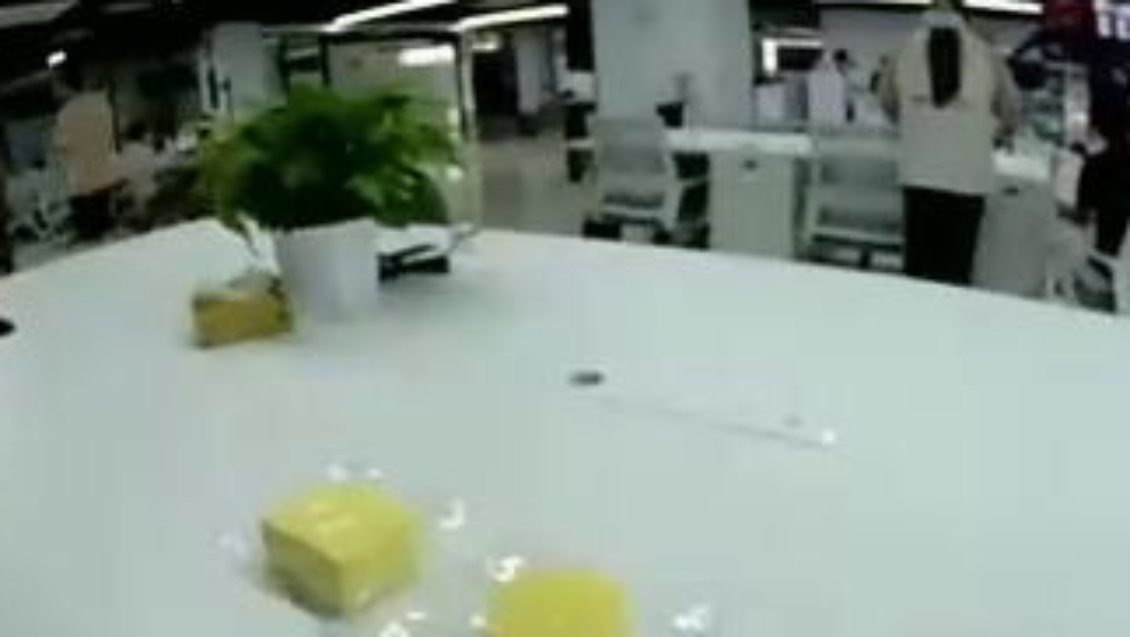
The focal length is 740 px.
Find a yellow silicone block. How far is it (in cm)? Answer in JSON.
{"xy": [337, 540], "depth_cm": 42.4}
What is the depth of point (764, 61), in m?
5.75
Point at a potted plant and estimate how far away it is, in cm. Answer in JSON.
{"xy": [323, 166], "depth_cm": 90.6}
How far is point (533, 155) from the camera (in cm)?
580.3
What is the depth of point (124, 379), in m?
0.84
